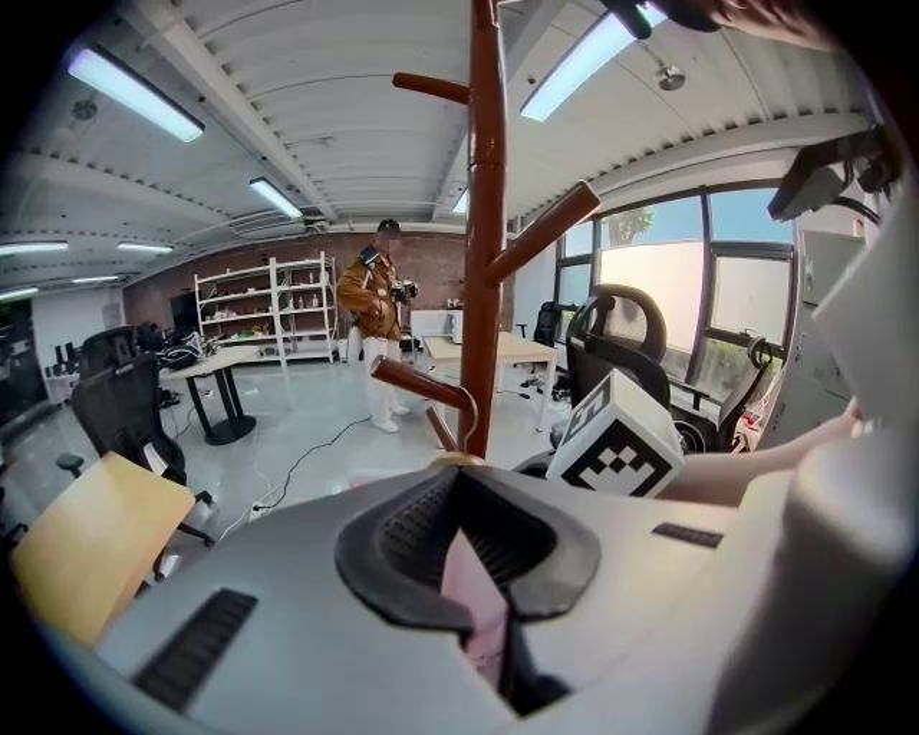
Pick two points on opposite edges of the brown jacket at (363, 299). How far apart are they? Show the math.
True span ~ 36.7 cm
Opposite edges: (338, 302), (390, 297)
Span in the image = sqrt((390 - 338)**2 + (302 - 297)**2) = 52 px
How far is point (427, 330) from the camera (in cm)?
209.4
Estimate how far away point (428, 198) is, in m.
3.40
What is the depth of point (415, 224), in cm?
382.9
